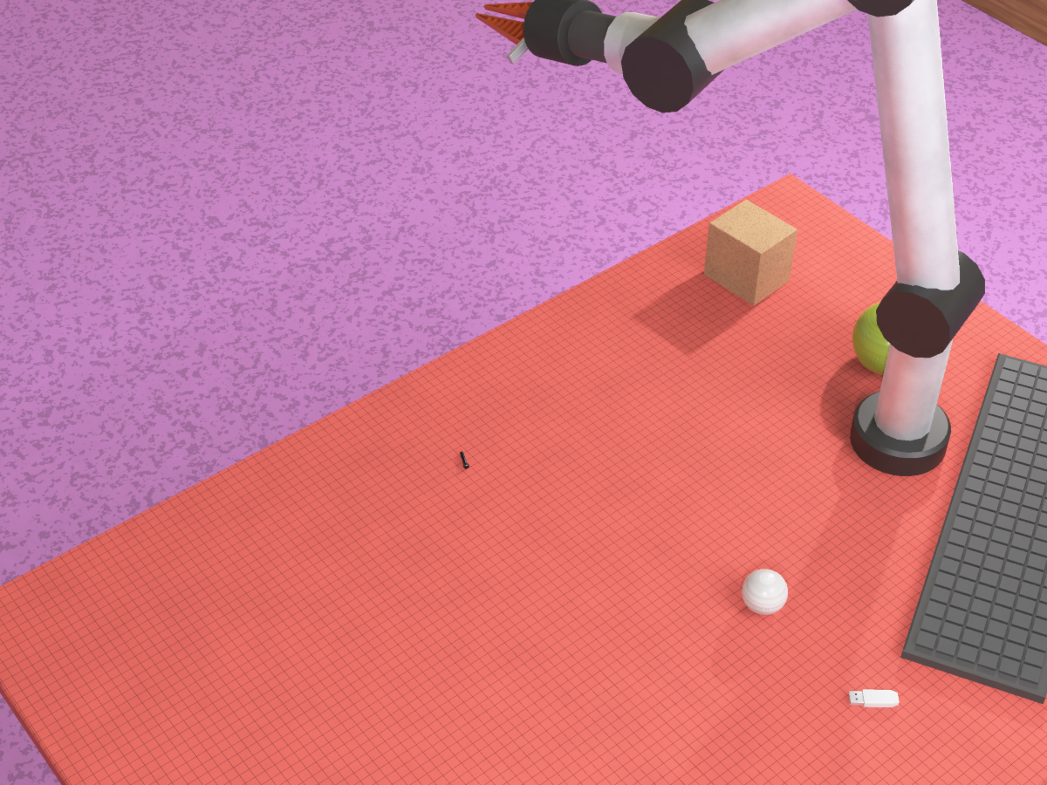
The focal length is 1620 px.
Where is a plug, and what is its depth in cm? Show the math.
Location: (874, 698)
Edge pixels: (849, 698), (898, 698)
Size in the image = 898 - 849 = 49 px
Real size ≈ 4.3 cm
Depth = focal length * real size / size in the image = 1620 * 4.3 / 49 = 142.2 cm
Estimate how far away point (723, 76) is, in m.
3.286
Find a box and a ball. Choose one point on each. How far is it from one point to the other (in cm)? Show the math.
Box: pixel (749, 251), depth ≈ 179.9 cm
Ball: pixel (764, 591), depth ≈ 150.0 cm
Gap across the image ≈ 34.2 cm
Depth gap = 179.9 - 150.0 = 29.9 cm
Straight-line distance = sqrt(gap across the image^2 + depth gap^2) = sqrt(34.2^2 + 29.9^2) = 45.4 cm
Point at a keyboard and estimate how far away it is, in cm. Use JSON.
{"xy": [994, 547], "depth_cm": 156.6}
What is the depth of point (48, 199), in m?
2.996
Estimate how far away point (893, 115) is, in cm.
141.3
